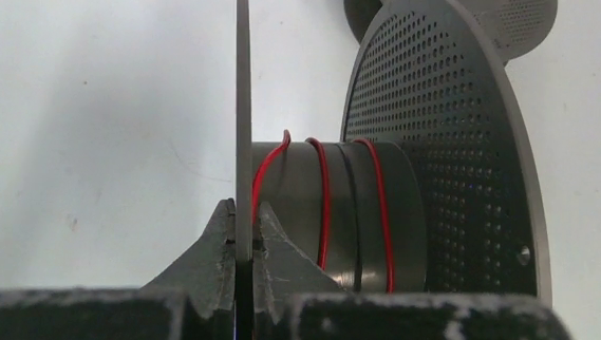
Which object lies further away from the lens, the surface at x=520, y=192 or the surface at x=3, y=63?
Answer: the surface at x=3, y=63
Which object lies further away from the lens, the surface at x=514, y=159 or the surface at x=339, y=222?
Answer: the surface at x=339, y=222
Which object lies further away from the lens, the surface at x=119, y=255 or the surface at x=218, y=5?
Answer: the surface at x=218, y=5
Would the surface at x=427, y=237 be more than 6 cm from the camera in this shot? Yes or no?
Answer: yes
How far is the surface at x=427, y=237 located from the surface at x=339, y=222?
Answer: 2.9 cm
